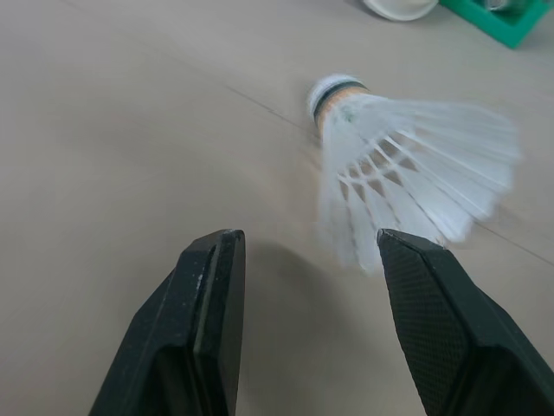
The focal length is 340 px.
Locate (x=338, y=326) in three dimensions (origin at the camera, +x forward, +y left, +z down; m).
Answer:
(0.097, -0.017, 0.033)

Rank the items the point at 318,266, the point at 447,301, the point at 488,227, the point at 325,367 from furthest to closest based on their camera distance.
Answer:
the point at 488,227, the point at 318,266, the point at 325,367, the point at 447,301

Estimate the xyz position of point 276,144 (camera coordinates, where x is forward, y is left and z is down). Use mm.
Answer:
(146, 1, -28)

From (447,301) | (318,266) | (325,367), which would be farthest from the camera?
(318,266)

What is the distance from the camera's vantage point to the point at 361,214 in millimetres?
136

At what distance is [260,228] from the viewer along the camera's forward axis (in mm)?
119

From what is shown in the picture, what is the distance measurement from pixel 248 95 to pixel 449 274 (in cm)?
12.3

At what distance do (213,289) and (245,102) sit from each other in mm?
110

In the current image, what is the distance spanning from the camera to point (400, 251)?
0.087 m

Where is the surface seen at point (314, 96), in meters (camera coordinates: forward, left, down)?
(0.148, -0.016, -0.050)

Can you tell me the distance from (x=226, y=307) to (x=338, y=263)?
0.062 m

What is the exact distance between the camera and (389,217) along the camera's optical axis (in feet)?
0.445

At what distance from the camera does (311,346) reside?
8.9cm

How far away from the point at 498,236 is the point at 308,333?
0.357 ft

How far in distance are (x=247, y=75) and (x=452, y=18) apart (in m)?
0.208

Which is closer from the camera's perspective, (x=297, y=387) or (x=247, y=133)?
(x=297, y=387)

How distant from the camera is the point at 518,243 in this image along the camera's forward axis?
0.149m

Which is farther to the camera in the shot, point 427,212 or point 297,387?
point 427,212

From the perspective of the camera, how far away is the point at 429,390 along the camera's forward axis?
6.9cm

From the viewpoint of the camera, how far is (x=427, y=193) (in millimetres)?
136

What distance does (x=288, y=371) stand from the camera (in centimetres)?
8.2

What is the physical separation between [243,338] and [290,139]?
9.1cm
